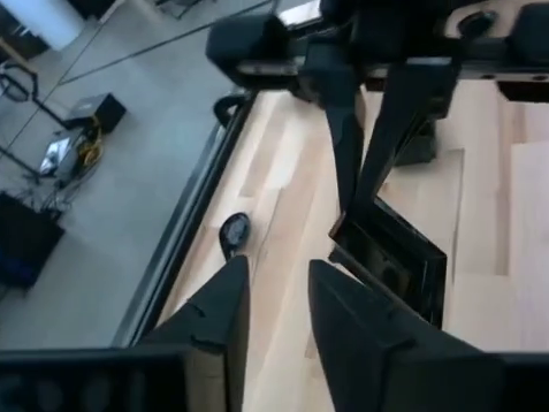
Q1. Estimate depth: the surface at (x=320, y=379). Give it in m.
A1. approx. 0.37 metres

Q2. Estimate depth: the surface at (x=173, y=128). Give it in m.
A2. approx. 2.65 metres

Q3. Estimate depth: the surface at (x=508, y=337). Give it in m.
A3. approx. 0.32 metres

Q4. Estimate depth: the surface at (x=115, y=134). Give it in m.
A4. approx. 3.06 metres

Q5. Estimate depth: the surface at (x=157, y=55). Give it in m.
A5. approx. 3.63 metres

Q6. Estimate depth: the surface at (x=71, y=241). Give it in m.
A6. approx. 2.43 metres

